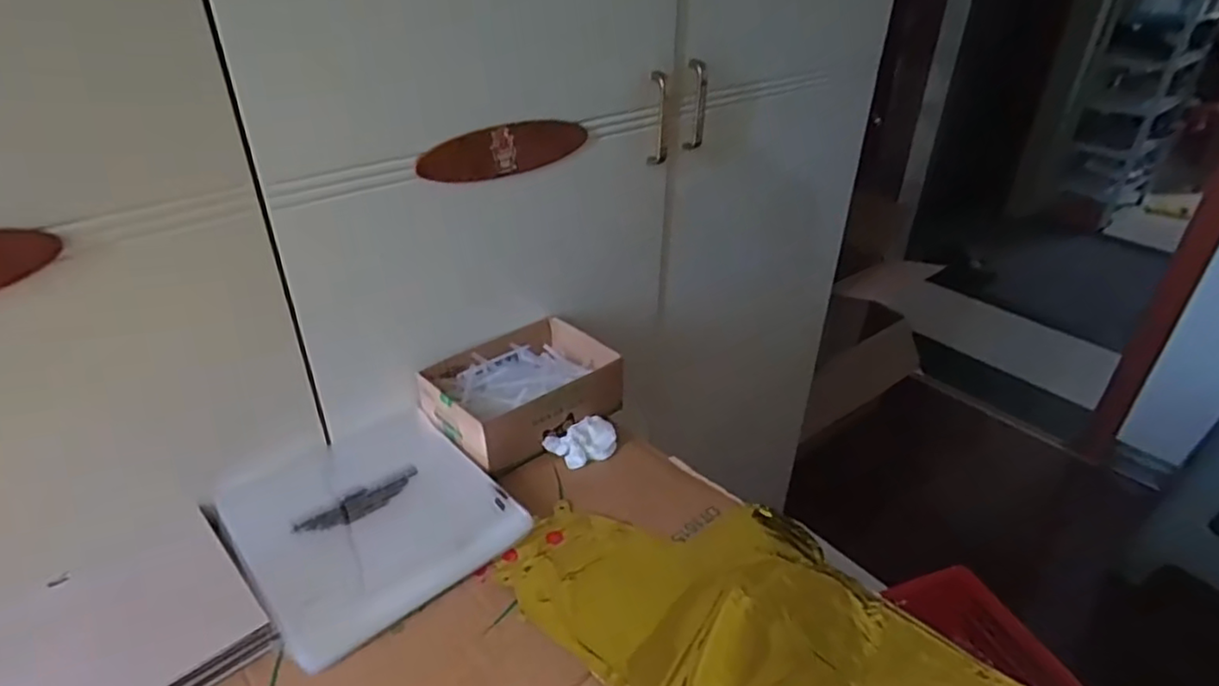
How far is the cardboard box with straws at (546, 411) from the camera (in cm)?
72.2
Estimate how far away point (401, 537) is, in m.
0.581
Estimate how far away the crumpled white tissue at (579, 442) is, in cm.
67.3
